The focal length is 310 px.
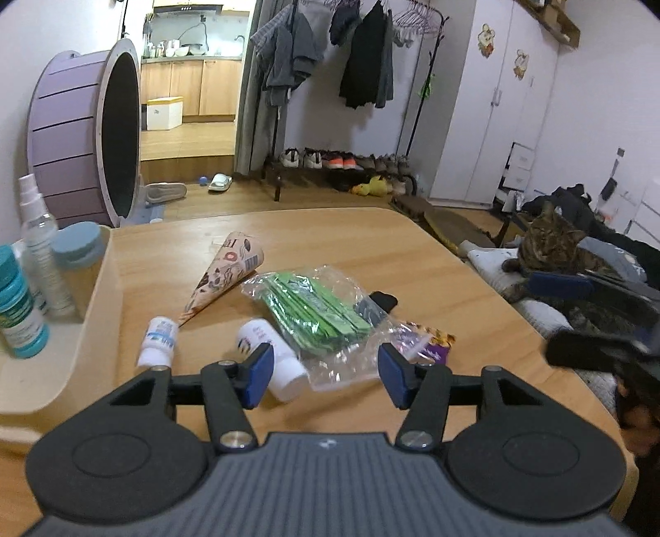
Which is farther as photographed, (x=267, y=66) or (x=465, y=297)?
(x=267, y=66)

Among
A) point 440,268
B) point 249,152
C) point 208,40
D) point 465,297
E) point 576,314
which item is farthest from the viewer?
point 208,40

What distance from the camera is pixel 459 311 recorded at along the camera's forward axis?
326mm

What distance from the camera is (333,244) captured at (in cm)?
39.7

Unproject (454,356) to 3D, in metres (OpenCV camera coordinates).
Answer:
(0.119, 0.075, 0.266)

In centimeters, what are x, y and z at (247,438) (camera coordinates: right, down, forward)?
(-1.8, 3.7, 6.2)

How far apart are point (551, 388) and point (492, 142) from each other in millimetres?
2268

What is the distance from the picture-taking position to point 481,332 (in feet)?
0.986

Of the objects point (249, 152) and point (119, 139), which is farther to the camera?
point (249, 152)

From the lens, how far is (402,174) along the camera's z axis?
81.82 inches

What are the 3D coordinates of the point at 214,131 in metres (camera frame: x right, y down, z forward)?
(-1.048, -1.353, 2.494)

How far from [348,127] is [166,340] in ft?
7.011

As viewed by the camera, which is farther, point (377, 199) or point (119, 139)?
point (377, 199)

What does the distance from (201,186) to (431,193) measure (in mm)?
1556

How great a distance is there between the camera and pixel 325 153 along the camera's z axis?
1.922 meters

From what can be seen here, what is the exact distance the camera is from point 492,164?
2058mm

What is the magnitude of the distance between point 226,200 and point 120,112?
812 mm

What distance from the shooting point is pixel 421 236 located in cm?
46.4

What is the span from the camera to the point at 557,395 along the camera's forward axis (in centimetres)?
23.2

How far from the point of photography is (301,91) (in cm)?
174.1

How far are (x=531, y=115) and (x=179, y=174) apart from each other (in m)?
2.755

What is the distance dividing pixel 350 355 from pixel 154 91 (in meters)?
3.546

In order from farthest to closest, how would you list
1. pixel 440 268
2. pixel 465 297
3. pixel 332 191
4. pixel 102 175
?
pixel 332 191 > pixel 102 175 > pixel 440 268 > pixel 465 297
